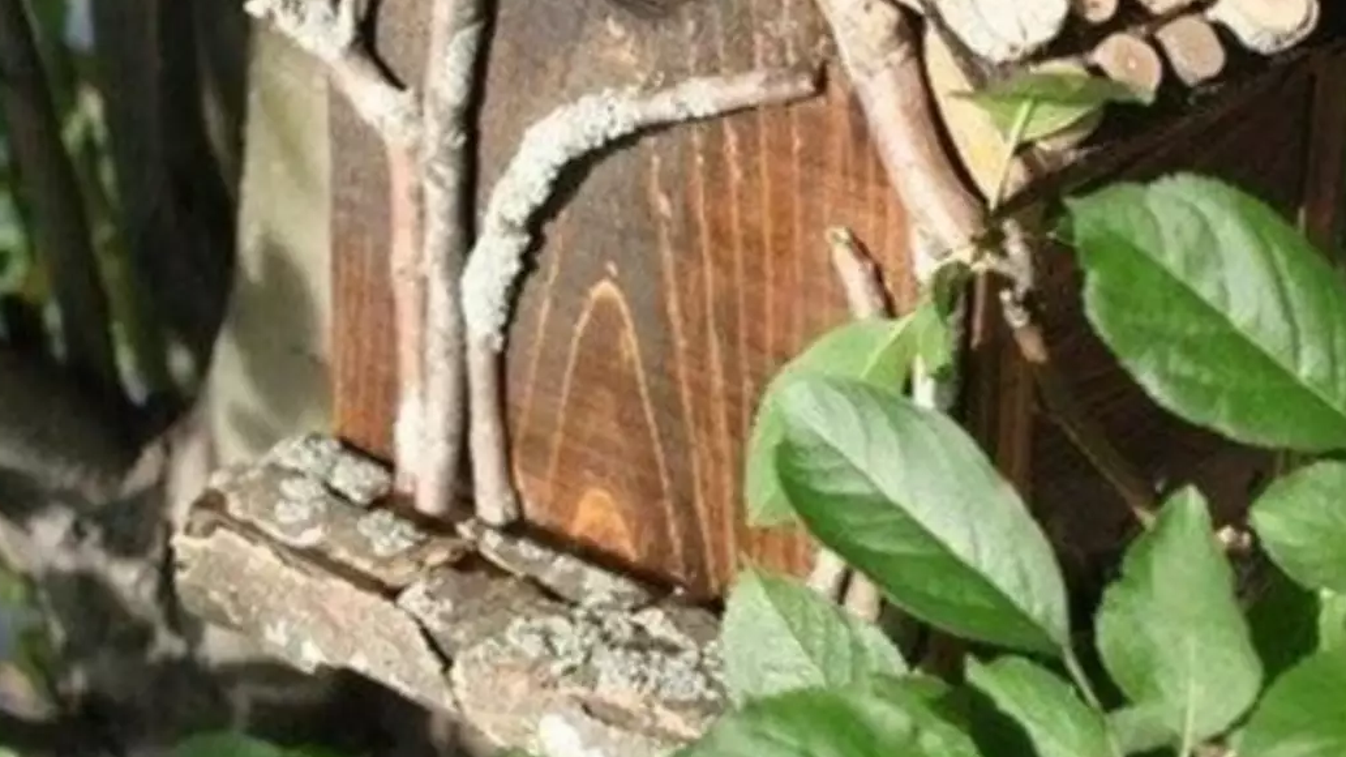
The straight-line distance between the small twig branch seen at 454,61 and the bark covered base seen at 453,616 is eleven centimetres.
The straight-line distance between the spot at pixel 830,175 and the green leaf seen at 1227,313 is twelve centimetres.
The straight-line distance between the spot at pixel 427,163 and the spot at pixel 47,576 is twenty-seven centimetres.
